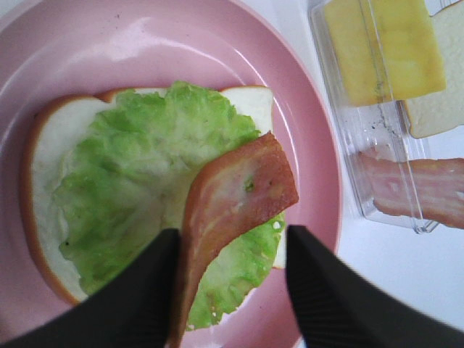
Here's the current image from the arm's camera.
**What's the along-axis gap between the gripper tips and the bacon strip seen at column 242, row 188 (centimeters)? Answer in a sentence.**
Ignoring sideways offset, the bacon strip seen at column 242, row 188 is ahead of the fingertips along the approach axis by 5.9 centimeters.

